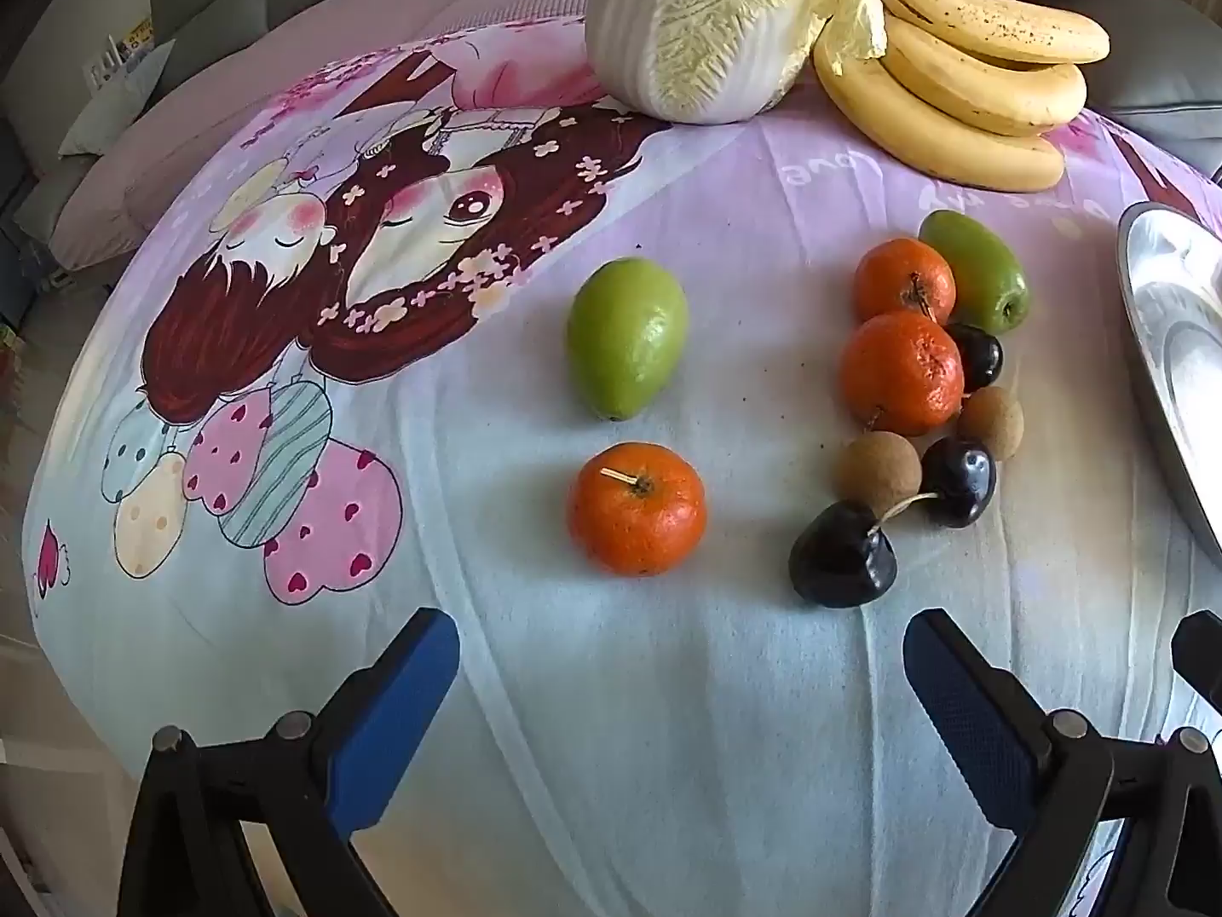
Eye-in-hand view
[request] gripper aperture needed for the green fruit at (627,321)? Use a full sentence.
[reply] The width across the green fruit at (627,321) works out to 3.7 cm.
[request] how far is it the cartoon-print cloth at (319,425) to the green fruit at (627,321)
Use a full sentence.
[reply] The segment joining the cartoon-print cloth at (319,425) and the green fruit at (627,321) has a length of 13.2 cm.
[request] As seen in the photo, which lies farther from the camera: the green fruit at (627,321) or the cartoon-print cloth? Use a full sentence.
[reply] In this photo, of the green fruit at (627,321) and the cartoon-print cloth, the more distant one is the cartoon-print cloth.
